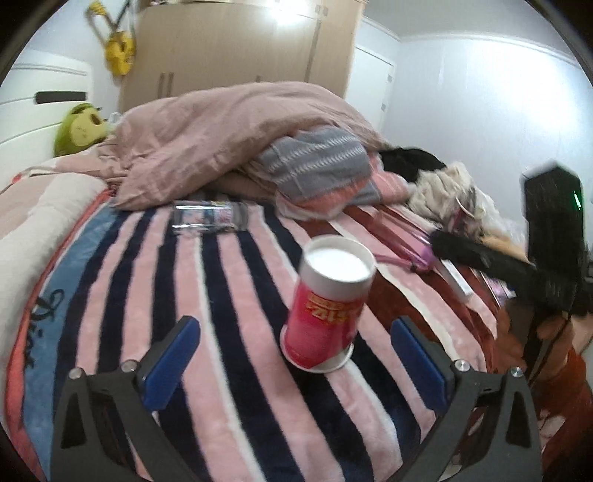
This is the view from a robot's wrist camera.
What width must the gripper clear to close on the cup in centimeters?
About 5.7 cm.
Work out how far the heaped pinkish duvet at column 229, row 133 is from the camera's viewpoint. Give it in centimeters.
About 47.7 cm.
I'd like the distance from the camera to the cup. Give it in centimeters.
About 16.3 cm.
